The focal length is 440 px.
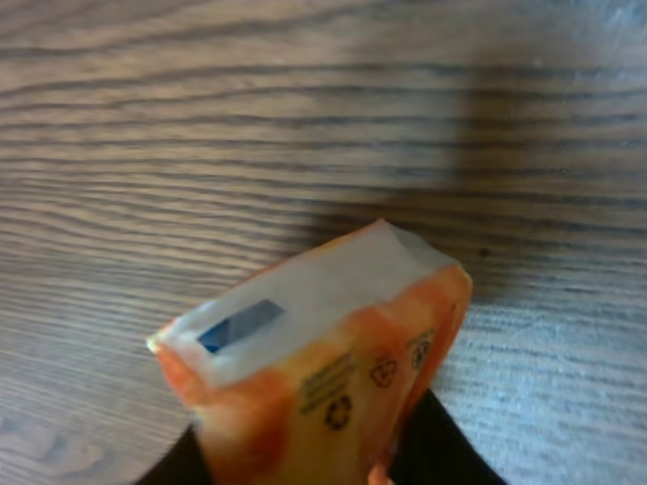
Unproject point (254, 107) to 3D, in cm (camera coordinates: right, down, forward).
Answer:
(-1.8, -3.5, 11.2)

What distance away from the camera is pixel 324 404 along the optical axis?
6.8 centimetres

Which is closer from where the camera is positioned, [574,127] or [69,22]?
[574,127]

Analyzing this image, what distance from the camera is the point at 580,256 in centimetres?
9.5

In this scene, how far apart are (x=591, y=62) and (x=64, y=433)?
0.240m

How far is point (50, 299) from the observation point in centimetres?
16.9

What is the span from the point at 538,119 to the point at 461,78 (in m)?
0.018

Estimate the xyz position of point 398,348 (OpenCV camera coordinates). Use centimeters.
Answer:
(1.3, 1.8, 7.4)

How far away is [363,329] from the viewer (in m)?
0.074

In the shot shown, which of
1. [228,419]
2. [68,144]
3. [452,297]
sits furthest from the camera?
[68,144]

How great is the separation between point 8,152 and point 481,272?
16.0 cm

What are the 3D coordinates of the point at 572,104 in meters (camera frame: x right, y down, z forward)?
(0.049, -0.027, 0.087)

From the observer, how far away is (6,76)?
0.139 meters

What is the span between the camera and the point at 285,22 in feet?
0.334

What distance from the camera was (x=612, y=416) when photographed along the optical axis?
104mm

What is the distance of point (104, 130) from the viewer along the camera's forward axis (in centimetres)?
13.2

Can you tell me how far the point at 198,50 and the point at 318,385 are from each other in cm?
9.0

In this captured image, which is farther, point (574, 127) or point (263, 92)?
point (263, 92)

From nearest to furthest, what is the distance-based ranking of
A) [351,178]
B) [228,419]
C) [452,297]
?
[228,419], [452,297], [351,178]

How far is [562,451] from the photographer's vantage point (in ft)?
0.367

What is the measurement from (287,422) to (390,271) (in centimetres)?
3.6

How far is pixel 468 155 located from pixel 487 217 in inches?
0.58

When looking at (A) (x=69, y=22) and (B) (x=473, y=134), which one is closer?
(B) (x=473, y=134)
